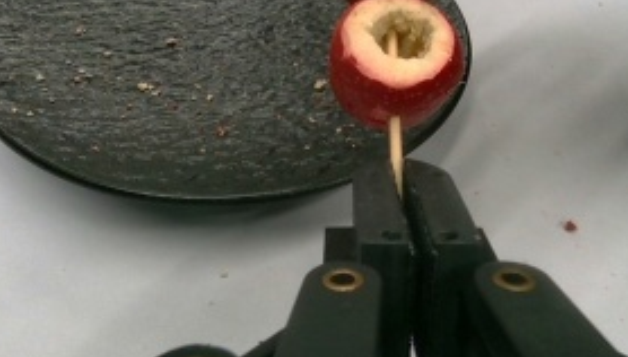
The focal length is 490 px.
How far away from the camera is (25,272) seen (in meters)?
0.161

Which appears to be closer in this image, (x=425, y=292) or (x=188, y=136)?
(x=425, y=292)

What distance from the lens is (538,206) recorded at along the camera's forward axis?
18.6 cm

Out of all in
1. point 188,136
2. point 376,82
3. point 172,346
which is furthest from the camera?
point 188,136

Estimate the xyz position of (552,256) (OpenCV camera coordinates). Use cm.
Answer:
(8.6, 2.8, 17.2)

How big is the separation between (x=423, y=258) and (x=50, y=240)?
139 millimetres

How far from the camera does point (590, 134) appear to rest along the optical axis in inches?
8.37

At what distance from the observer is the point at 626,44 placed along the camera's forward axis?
259 mm

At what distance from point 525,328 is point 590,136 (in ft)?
0.612

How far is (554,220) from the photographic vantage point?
0.598 feet

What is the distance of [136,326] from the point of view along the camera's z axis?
152 mm

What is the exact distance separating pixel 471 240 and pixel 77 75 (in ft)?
0.586

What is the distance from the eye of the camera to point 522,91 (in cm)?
23.0

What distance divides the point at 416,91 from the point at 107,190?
107 mm

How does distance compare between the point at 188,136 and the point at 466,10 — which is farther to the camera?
the point at 466,10

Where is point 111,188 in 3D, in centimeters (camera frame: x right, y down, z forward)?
(-6.2, 0.3, 15.4)

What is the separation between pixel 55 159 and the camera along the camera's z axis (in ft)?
0.528

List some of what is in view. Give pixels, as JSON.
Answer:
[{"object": "thin wooden skewer", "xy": [394, 145]}]
